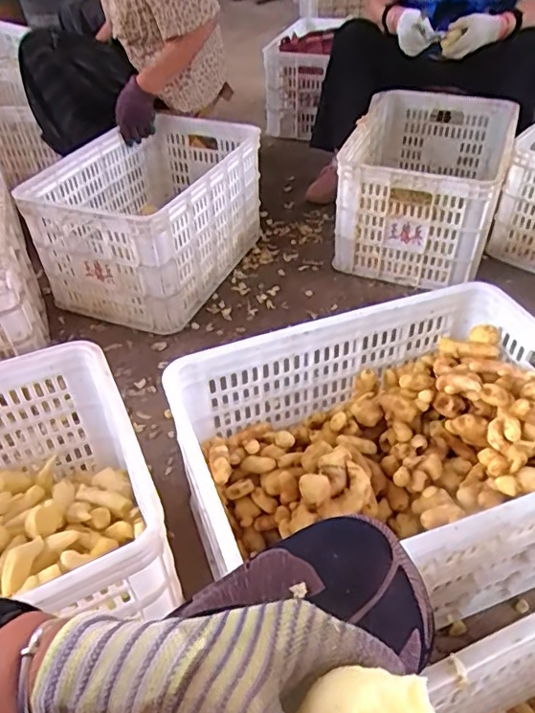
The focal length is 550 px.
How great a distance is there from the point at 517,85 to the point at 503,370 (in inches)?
38.73

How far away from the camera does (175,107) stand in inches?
58.37

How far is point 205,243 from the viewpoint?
1.234 metres

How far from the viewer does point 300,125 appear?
6.633 feet

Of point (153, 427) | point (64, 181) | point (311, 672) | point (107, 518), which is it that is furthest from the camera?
point (64, 181)

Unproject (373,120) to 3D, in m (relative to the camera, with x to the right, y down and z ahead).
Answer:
(0.273, -0.608, 1.419)

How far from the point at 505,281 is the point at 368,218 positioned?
1.289 ft

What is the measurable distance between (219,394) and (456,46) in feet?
3.798

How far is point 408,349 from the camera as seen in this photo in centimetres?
88.9

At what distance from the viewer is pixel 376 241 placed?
1295 mm

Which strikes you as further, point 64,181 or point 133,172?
point 133,172

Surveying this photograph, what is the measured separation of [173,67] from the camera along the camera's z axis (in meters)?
1.359

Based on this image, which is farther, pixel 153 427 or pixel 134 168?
pixel 134 168

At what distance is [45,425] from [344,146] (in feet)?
2.967

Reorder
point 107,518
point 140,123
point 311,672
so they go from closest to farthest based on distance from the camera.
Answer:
1. point 311,672
2. point 107,518
3. point 140,123

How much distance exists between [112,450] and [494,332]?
63.5cm

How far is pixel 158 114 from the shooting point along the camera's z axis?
4.623 feet

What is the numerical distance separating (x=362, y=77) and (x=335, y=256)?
0.566 metres

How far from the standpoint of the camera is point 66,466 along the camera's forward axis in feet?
2.949

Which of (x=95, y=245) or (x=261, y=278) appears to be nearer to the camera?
(x=95, y=245)

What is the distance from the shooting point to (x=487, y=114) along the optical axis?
147.5 centimetres

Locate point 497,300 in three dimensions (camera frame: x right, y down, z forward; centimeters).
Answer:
(35.3, -8.7, 84.7)

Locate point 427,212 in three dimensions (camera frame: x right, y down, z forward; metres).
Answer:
(0.348, -0.313, 1.201)
